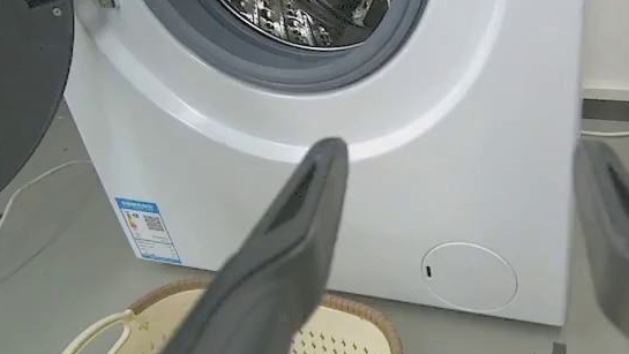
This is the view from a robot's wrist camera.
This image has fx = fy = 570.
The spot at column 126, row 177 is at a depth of 802 millimetres.
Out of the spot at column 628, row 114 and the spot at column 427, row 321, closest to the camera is the spot at column 427, row 321.
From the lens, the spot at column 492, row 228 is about 594 millimetres away.
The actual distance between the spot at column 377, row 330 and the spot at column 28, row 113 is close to 417 millimetres.
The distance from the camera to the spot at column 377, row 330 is 555 millimetres.
